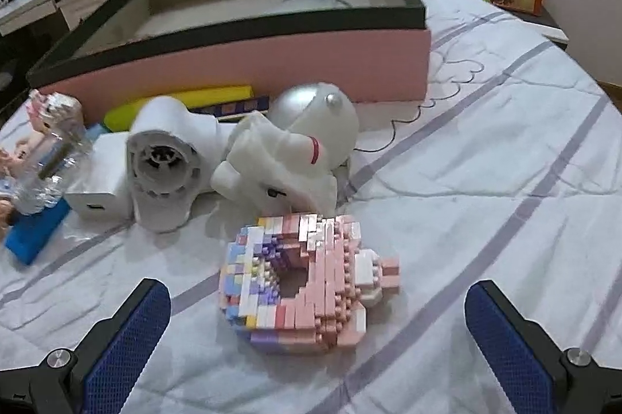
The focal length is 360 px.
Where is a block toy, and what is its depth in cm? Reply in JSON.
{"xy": [323, 316], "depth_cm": 10.4}
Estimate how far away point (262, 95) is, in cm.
20.3
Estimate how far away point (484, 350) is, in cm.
9.3
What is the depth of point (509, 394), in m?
0.072
